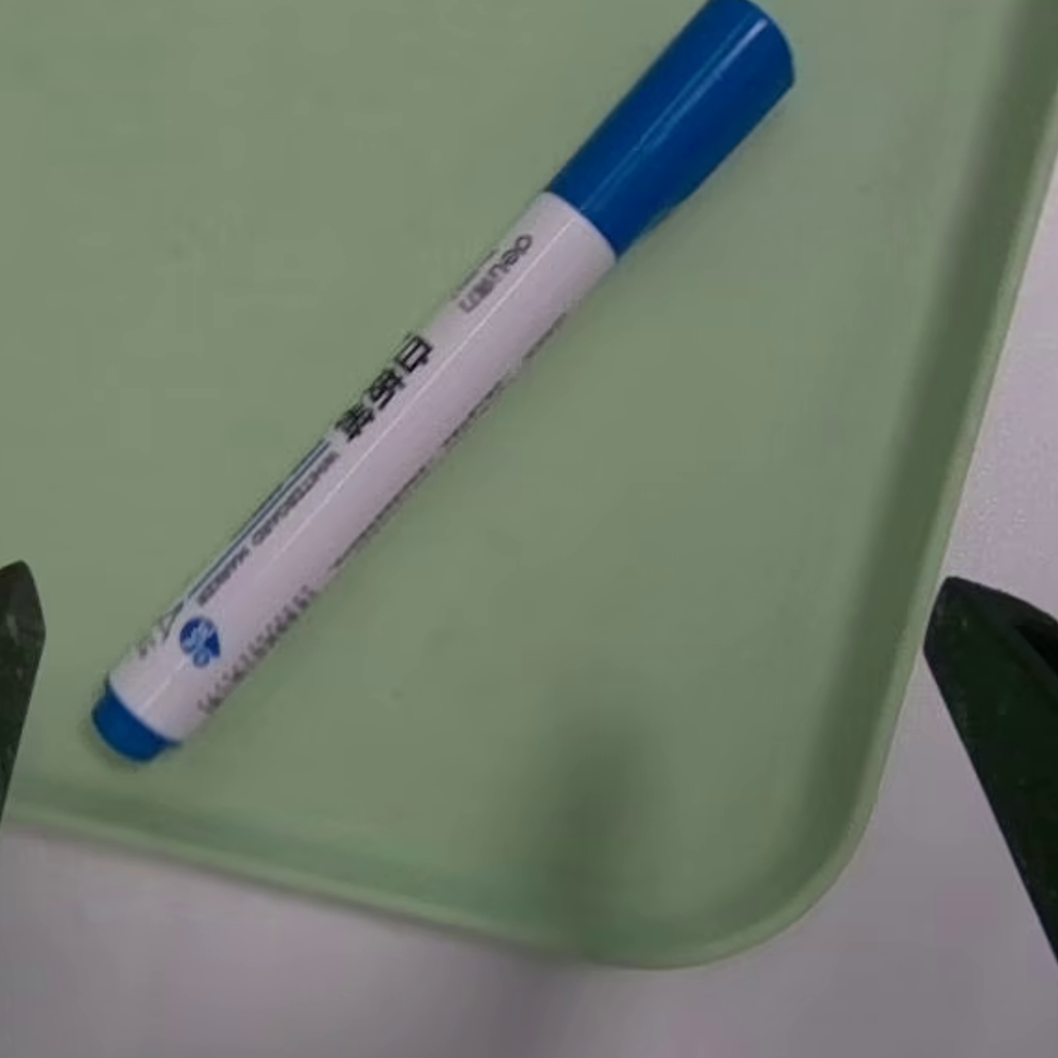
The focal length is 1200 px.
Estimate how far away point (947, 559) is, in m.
0.19
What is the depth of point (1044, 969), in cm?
19.7
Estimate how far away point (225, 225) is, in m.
0.19
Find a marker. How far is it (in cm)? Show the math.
Position in the image: (440, 372)
Endpoints: (401, 349), (476, 416)
Size in the image = sqrt((476 - 401)^2 + (416 - 349)^2) = 101 px
True size: about 1.5 cm
Depth = focal length * true size / size in the image = 1200 * 1.5 / 101 = 17.8 cm
